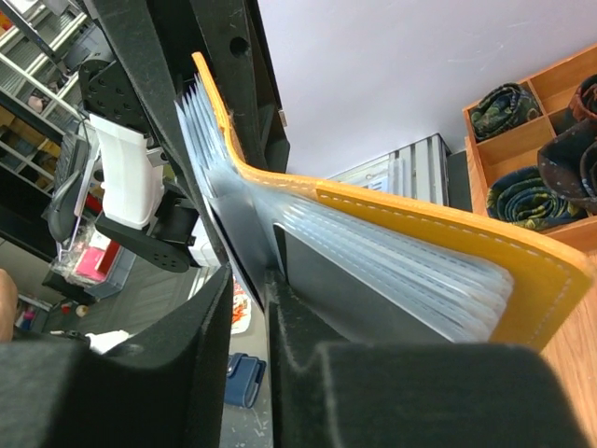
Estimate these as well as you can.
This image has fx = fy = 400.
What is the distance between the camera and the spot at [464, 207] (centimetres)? 59.2
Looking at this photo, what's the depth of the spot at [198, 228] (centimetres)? 48.9
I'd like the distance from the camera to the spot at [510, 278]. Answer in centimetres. 8.8
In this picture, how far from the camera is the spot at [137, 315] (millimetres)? 2891
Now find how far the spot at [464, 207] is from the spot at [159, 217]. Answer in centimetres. 42.1
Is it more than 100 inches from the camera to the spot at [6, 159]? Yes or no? yes
